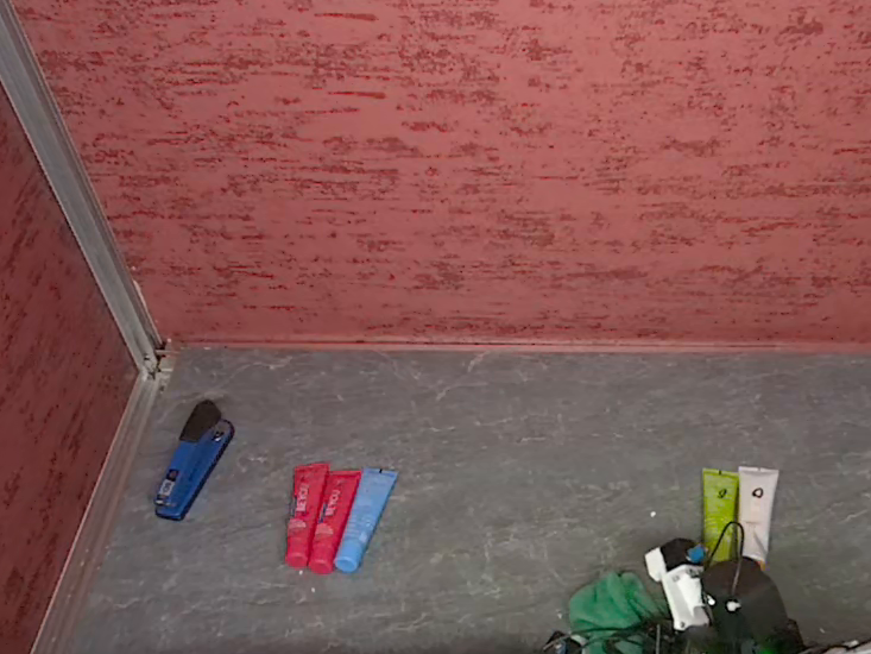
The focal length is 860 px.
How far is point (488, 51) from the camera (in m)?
0.916
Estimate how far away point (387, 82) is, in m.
0.946
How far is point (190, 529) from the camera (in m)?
1.054
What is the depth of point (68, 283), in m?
1.073
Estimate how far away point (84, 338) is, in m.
1.110
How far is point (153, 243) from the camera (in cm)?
112.8
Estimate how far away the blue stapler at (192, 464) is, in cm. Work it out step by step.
Edges: (166, 517), (218, 412)
Physical span ≈ 14.8 cm
Span in the image = √((218 − 166)² + (517 − 412)²) = 117 px
Depth = focal length × physical span / span in the image = 860 × 14.8 / 117 = 108.8 cm
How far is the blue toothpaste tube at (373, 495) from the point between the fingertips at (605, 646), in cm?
33.8
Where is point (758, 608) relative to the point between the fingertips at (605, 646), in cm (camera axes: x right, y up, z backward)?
11.8, 7.9, 18.1
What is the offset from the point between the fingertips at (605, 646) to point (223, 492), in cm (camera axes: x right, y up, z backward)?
-46.5, 15.7, -14.1
